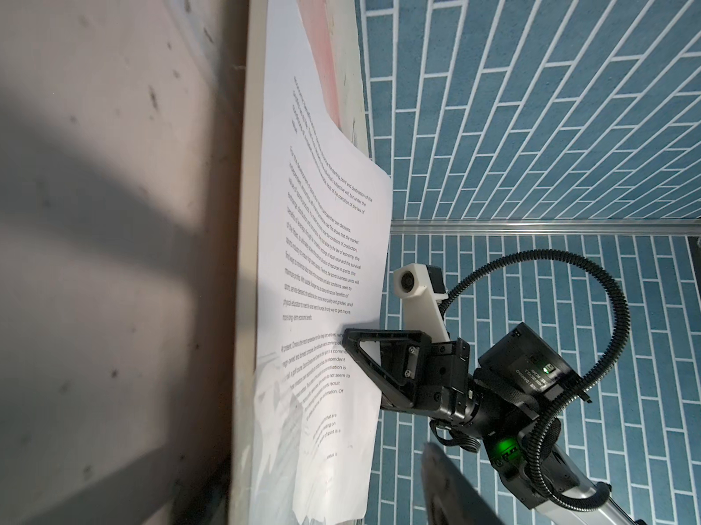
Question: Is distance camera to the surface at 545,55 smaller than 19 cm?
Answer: no

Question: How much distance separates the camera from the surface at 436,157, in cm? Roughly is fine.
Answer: I'd say 67 cm.

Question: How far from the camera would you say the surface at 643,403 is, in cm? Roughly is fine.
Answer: Roughly 72 cm.

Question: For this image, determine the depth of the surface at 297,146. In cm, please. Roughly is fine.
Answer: The camera is 13 cm from the surface at 297,146.

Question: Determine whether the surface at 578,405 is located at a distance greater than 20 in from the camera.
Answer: yes

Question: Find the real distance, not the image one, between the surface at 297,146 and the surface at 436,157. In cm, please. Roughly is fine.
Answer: Looks like 60 cm.

